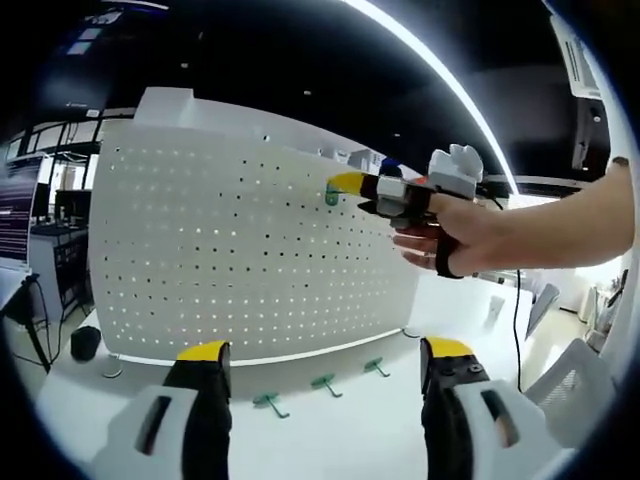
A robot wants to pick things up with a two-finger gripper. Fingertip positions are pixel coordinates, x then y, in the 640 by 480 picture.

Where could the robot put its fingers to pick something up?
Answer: [[323, 397], [331, 370]]

